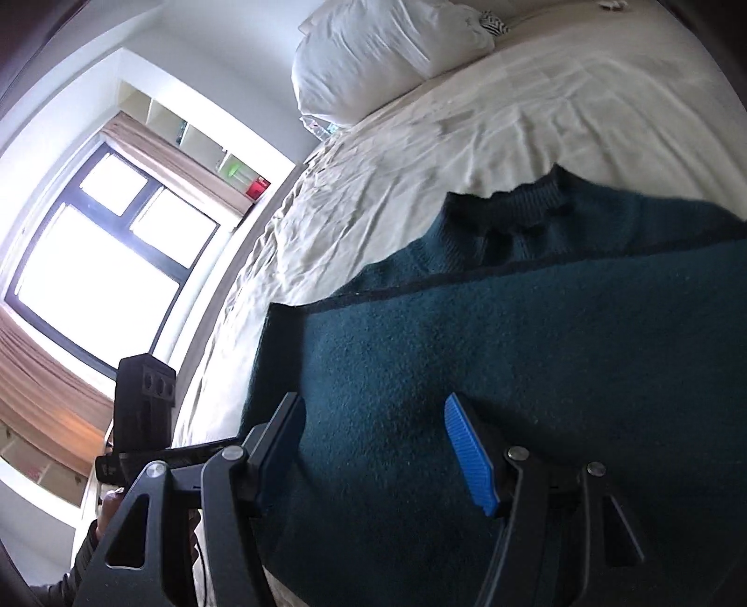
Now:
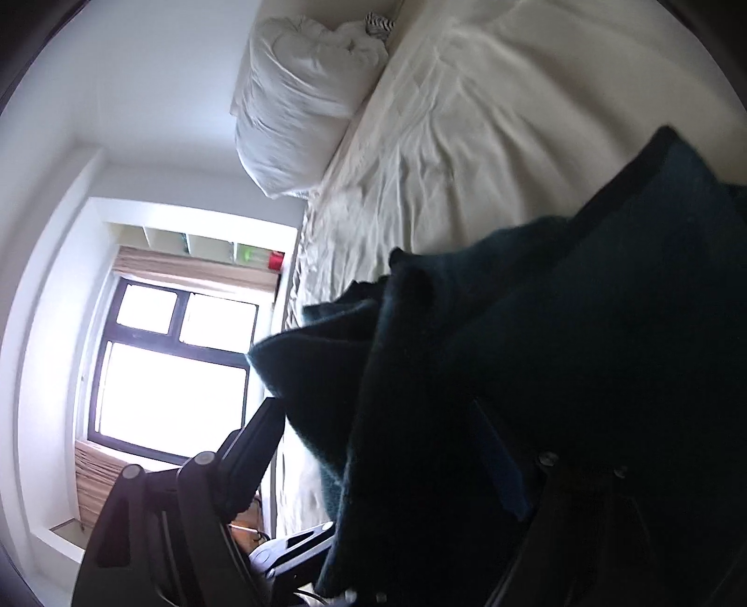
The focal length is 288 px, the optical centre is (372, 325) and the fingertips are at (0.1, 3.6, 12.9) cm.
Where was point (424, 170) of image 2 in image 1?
[563, 132]
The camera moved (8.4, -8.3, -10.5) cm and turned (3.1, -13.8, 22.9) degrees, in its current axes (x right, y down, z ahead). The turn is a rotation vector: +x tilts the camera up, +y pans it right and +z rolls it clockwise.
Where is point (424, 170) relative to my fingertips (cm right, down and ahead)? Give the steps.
Same point in image 1: (563, 132)
Lens distortion: too large to triangulate
Estimated depth ≈ 25.9 cm
Right of the camera ≈ 5.3 cm
Down from the camera ≈ -15.7 cm
Offset = (right, down, depth) − fingertips = (5.3, -15.7, 25.9) − (0.1, 3.6, 12.9) = (5.2, -19.3, 13.0) cm
Between the fingers? no
